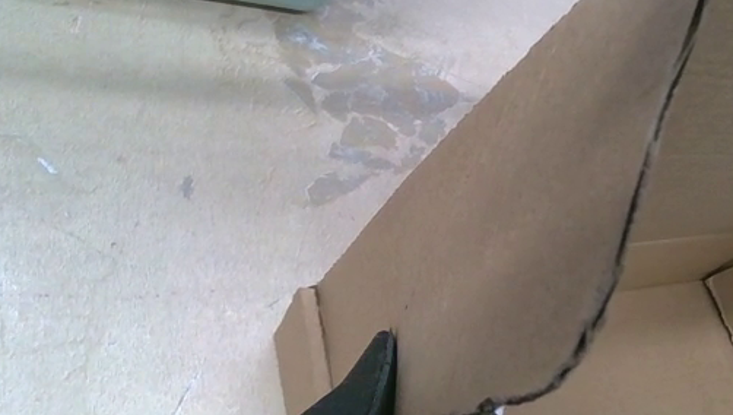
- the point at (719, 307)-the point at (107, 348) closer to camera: the point at (107, 348)
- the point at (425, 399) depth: 102 millimeters
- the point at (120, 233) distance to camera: 267 millimeters
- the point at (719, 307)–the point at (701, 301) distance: 11 millimeters
